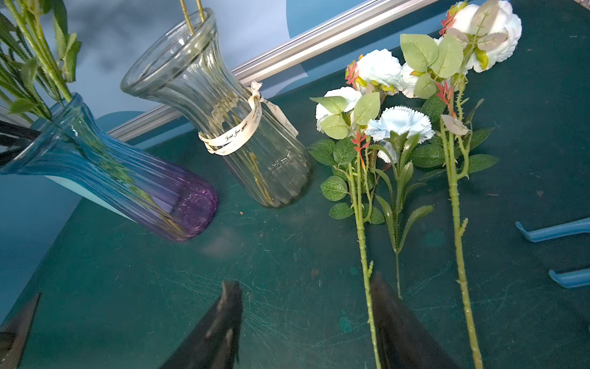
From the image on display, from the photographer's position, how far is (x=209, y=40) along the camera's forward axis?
18.1 centimetres

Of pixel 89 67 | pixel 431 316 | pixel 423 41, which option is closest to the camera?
pixel 431 316

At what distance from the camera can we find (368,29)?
1.102ft

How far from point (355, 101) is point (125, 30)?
446mm

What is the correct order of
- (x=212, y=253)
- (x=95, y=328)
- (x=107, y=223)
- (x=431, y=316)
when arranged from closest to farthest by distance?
(x=431, y=316) < (x=212, y=253) < (x=95, y=328) < (x=107, y=223)

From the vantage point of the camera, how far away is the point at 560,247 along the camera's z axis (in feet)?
0.589

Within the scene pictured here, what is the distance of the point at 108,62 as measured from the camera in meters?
0.464

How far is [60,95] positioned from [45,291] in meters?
0.491

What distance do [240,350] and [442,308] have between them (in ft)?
0.697

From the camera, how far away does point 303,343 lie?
0.233 m

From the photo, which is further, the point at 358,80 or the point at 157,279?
the point at 157,279

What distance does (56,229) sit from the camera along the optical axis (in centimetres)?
66.0

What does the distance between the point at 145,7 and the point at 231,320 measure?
1.615ft

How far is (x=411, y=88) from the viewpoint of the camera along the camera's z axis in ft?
0.950

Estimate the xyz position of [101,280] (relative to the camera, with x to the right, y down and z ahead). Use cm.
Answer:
(-36.3, 16.7, 43.5)

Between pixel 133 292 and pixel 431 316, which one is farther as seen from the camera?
pixel 133 292

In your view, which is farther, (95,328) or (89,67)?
(89,67)

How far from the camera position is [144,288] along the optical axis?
37.3 centimetres

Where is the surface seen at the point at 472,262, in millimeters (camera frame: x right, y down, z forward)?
(163, 67, 202)

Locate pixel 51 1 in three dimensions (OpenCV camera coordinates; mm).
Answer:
(-248, -174, 222)

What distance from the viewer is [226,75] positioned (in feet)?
0.672

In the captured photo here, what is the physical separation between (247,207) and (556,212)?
1.159 ft

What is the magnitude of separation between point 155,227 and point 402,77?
40.7cm
